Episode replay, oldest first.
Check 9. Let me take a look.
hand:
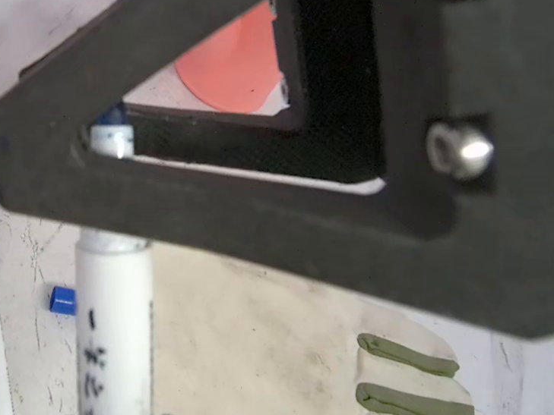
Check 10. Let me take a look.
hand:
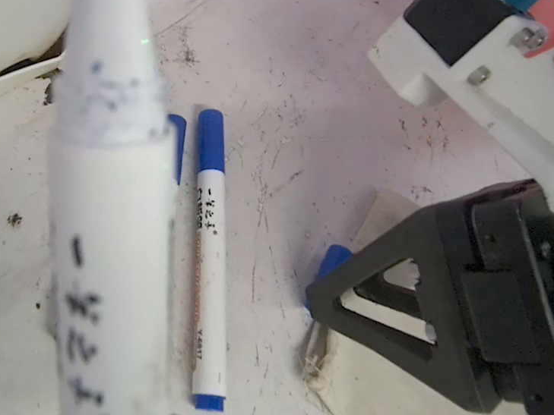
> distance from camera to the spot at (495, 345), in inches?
7.6 inches
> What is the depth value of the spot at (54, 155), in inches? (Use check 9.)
2.7 inches
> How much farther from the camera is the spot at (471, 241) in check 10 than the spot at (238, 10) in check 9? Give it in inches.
5.2 inches
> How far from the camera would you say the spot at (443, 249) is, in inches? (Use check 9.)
2.9 inches
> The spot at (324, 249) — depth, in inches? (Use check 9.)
3.0 inches
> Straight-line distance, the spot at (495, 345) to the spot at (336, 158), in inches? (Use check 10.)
6.0 inches
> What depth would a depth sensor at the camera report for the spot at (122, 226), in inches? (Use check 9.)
2.9 inches
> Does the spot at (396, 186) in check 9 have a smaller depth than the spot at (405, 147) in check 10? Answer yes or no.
yes
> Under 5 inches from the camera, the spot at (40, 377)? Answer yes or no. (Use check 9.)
no
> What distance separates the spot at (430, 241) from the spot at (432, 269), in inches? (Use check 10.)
0.4 inches
